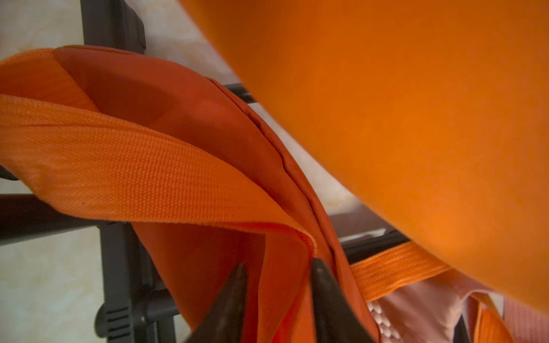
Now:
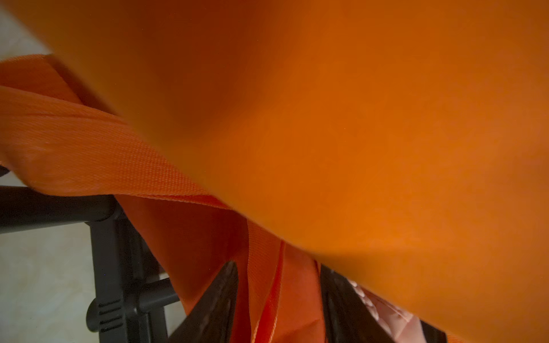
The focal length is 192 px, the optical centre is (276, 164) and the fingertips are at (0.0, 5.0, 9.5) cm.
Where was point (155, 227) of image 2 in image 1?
[160, 241]
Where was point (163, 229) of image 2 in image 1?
[170, 244]
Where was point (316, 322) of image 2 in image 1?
out of view
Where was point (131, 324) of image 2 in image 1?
[138, 333]
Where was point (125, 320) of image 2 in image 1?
[132, 329]
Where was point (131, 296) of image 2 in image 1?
[140, 303]
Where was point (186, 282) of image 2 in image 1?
[193, 305]
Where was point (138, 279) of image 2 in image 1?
[147, 286]
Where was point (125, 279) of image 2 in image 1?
[133, 285]
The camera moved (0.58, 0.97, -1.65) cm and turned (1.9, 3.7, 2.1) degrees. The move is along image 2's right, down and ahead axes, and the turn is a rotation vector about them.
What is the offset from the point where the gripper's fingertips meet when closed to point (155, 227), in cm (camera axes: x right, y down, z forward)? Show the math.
In image 1: (160, 241)
Lens distortion: small
Corrected for the turn = (160, 241) rotated by (-1.9, -3.7, -2.1) degrees = (144, 257)
Disparity in y = 257 - 227 = 30 px
Pixels from centre = 257 - 164 = 93 px
Depth = (focal length * move down - pixels from centre * move ahead) / disparity = (192 * 0.97 - 93 * (-1.65)) / 30 = (186.24 - (-153.45)) / 30 = 339.69 / 30 = 11.3 cm
Right of the camera ~ -7.2 cm
Down from the camera ~ 3.4 cm
From the fingertips = (right, down, depth) - fingertips = (-7.2, 3.4, 11.3) - (0.0, 5.0, 9.5) = (-7.2, -1.6, 1.8) cm
Is that point where the fingertips would close? no
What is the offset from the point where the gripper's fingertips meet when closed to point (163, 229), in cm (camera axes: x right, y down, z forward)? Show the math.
In image 1: (170, 244)
Lens distortion: small
Corrected for the turn = (170, 244) rotated by (-1.9, -3.7, -2.1) degrees = (155, 259)
Disparity in y = 259 - 229 = 30 px
Pixels from centre = 259 - 164 = 95 px
Depth = (focal length * move down - pixels from centre * move ahead) / disparity = (192 * 0.97 - 95 * (-1.65)) / 30 = (186.24 - (-156.75)) / 30 = 342.99 / 30 = 11.4 cm
Right of the camera ~ -6.7 cm
Down from the camera ~ 3.6 cm
From the fingertips = (right, down, depth) - fingertips = (-6.7, 3.6, 11.4) - (0.0, 5.0, 9.5) = (-6.7, -1.4, 1.9) cm
Is that point where the fingertips would close? no
